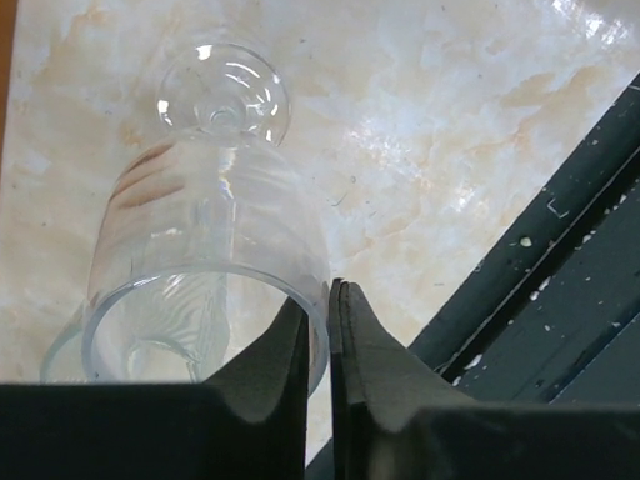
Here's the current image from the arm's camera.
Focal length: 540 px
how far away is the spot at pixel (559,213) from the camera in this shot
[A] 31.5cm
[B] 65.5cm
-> [A]
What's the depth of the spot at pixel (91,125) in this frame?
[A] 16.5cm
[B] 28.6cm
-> [B]
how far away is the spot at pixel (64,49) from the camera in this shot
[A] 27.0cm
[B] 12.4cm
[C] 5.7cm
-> [A]
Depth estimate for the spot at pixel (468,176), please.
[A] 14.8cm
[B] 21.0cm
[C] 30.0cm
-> [C]
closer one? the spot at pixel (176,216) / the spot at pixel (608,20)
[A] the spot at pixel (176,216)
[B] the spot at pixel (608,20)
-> [A]
